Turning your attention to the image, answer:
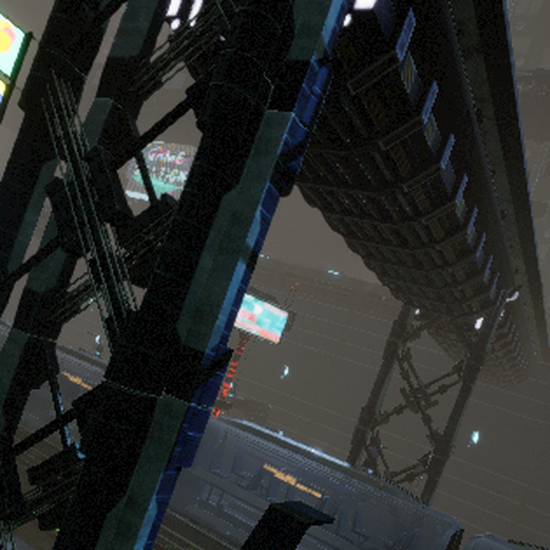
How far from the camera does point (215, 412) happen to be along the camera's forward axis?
21511 millimetres

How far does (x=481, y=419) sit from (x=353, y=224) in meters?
20.4

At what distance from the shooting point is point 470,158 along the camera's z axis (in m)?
10.6

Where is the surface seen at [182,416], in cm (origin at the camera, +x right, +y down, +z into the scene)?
(-90, 139, 525)

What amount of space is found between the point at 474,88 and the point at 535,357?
19.7 metres

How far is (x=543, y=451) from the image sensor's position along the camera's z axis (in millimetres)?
26643

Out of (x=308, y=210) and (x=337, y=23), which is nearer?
(x=337, y=23)

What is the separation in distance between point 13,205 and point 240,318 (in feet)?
50.6

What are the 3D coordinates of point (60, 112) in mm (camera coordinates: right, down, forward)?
(-2280, -1653, 6294)

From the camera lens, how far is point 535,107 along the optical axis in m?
34.6

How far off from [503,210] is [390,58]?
7.37m

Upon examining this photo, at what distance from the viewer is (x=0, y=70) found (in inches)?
244

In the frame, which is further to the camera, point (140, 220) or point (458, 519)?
point (458, 519)

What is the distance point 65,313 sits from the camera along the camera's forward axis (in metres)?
6.87

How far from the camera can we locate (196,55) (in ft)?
24.1

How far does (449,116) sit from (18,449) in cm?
789

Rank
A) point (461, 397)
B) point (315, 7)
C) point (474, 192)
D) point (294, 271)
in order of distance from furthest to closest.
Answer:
point (294, 271), point (461, 397), point (474, 192), point (315, 7)

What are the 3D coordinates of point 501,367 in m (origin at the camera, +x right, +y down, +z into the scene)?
(9.69, 4.07, 23.75)

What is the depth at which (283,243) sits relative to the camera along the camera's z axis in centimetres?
5026

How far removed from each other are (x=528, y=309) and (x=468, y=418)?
9961mm

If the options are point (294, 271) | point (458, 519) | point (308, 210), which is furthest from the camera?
point (308, 210)

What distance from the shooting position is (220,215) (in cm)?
518
